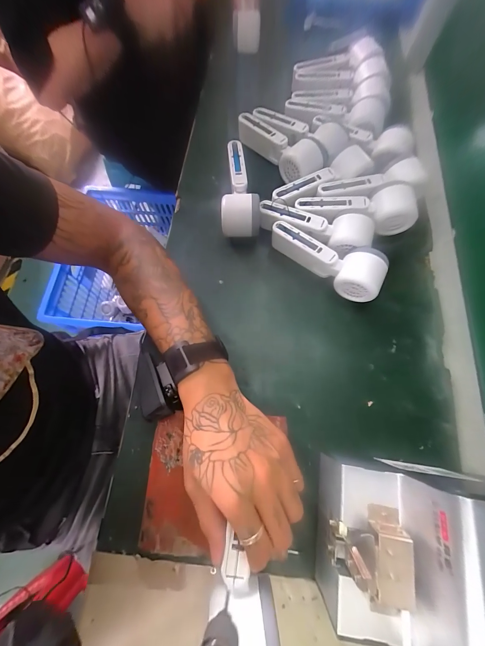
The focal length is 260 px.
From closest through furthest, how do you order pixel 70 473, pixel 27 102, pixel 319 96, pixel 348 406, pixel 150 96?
pixel 348 406, pixel 70 473, pixel 319 96, pixel 150 96, pixel 27 102

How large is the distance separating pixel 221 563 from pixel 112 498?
15.9 centimetres

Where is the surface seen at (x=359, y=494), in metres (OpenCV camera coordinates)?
(0.105, 0.155, 0.238)

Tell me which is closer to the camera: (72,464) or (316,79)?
(72,464)

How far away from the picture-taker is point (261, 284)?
0.391 meters

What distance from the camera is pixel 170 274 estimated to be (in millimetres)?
319

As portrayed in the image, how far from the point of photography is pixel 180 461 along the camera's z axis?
0.919 feet

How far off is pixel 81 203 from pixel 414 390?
17.87 inches

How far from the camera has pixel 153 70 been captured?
1.382 feet

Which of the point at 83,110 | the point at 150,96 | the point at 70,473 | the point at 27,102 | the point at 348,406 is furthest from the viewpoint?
the point at 27,102

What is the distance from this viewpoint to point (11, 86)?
3.659ft

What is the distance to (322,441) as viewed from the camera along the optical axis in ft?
1.074

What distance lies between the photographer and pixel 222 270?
396 millimetres

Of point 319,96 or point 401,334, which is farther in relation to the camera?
point 319,96

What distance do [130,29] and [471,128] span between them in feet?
3.135

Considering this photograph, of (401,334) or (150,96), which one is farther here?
(150,96)

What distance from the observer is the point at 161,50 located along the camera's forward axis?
366mm

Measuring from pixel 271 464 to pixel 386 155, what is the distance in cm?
45.7

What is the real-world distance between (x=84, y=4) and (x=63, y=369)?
0.576 m

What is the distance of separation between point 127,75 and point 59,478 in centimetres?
70.0

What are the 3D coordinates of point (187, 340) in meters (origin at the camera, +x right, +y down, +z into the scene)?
(-0.057, 0.018, 0.274)

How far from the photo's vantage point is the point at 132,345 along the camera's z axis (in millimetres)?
527

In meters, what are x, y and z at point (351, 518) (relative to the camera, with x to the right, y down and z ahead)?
(0.095, 0.172, 0.231)
